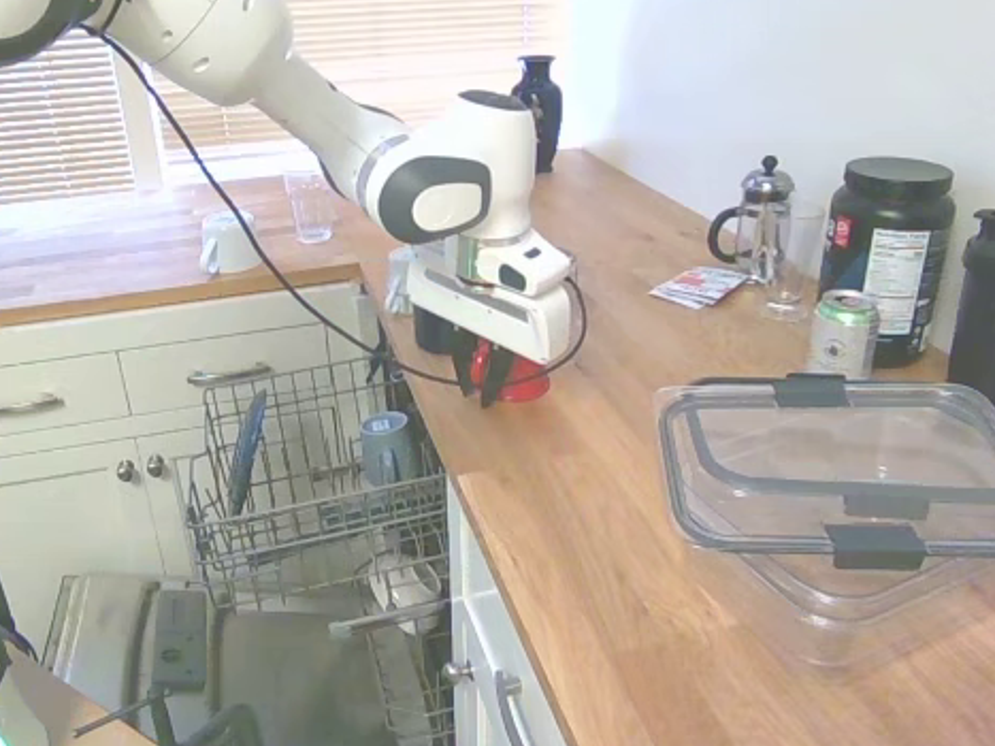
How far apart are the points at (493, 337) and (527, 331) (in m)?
0.057
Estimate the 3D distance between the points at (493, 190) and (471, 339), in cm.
19.7
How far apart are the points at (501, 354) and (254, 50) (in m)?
0.427
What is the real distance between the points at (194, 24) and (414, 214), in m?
0.250
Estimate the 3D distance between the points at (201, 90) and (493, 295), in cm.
36.5
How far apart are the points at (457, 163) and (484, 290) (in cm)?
16.8
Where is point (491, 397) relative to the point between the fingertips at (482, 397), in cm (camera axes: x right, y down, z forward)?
0.8, -0.3, -2.2
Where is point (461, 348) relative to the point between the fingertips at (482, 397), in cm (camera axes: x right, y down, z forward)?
-2.5, -5.7, -2.0
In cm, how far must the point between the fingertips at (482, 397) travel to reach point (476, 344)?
6.8
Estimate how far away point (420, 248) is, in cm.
91.2
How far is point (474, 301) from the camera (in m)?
0.880
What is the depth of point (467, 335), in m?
0.915
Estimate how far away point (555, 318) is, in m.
0.816
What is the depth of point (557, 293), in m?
0.822
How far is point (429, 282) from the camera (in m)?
0.920
